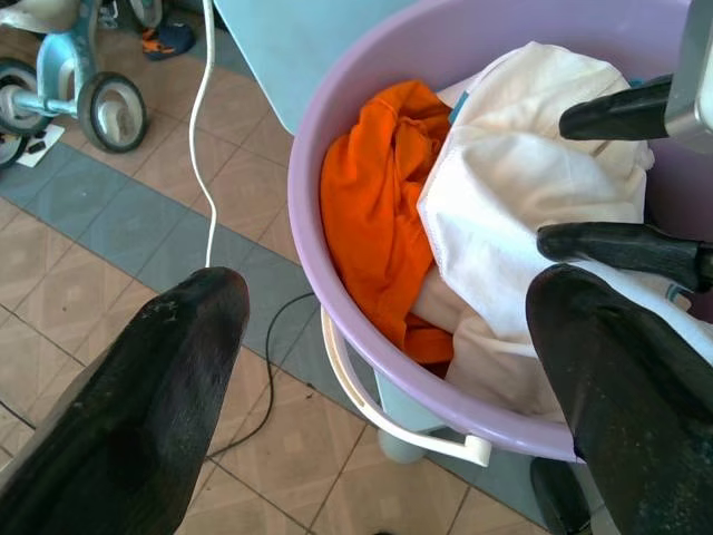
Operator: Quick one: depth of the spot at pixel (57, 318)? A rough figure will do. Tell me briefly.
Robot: Looks like 921 mm.
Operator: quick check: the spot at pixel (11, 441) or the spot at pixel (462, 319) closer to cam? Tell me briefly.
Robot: Looks like the spot at pixel (462, 319).
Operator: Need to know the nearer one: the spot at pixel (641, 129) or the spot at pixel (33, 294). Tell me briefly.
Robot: the spot at pixel (641, 129)
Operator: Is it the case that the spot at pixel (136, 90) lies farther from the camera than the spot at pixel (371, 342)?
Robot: Yes.
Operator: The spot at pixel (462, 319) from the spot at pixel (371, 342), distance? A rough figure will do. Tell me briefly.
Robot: Roughly 84 mm in a straight line.
